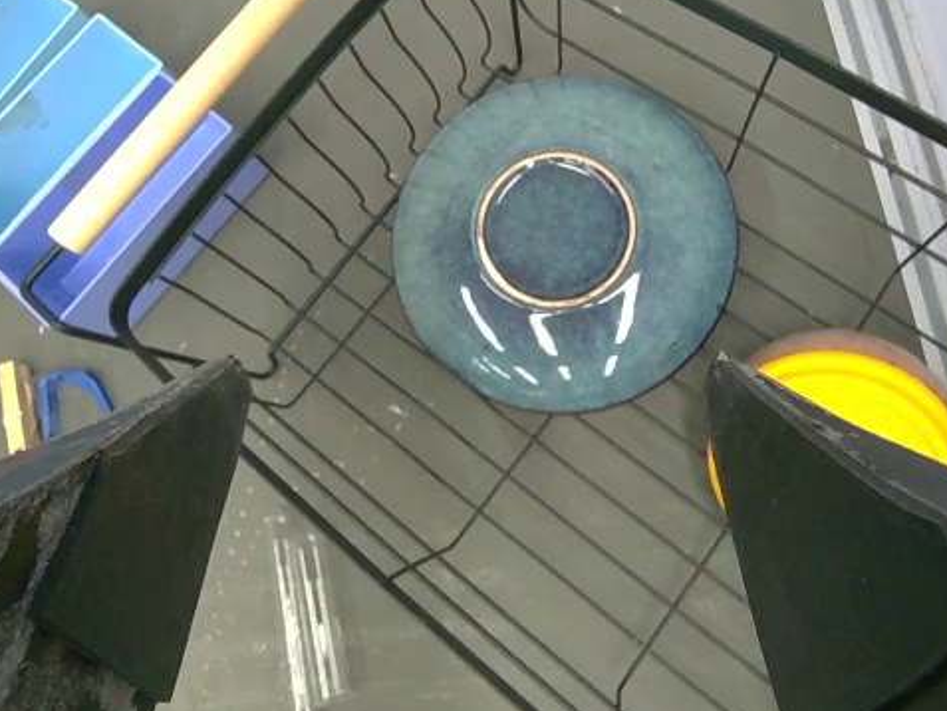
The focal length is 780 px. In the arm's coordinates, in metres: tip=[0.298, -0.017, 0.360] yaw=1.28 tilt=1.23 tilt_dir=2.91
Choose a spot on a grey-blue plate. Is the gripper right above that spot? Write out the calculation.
Grey-blue plate: pixel (564, 241)
Going straight down, the gripper lands at: (566, 494)
Offset right in the picture ~ 0.006 m
Offset up in the picture ~ 0.137 m
Picture right, in the arm's axes = (cos(yaw), sin(yaw)) = (cos(1.28), sin(1.28)) = (0.287, 0.958)
Picture up, in the arm's axes = (-sin(yaw), cos(yaw)) = (-0.958, 0.287)
Move = offset right * picture right + offset up * picture up = 0.006 * (0.287, 0.958) + 0.137 * (-0.958, 0.287) = (-0.130, 0.045) m
Goal = tip + move = (0.298, -0.017) + (-0.130, 0.045) = (0.168, 0.028) m
Distance to move = sqrt((-0.130)**2 + 0.045**2) = 0.138 m
Lined up (within 0.02 m)? 0.138 >= 0.02, so no
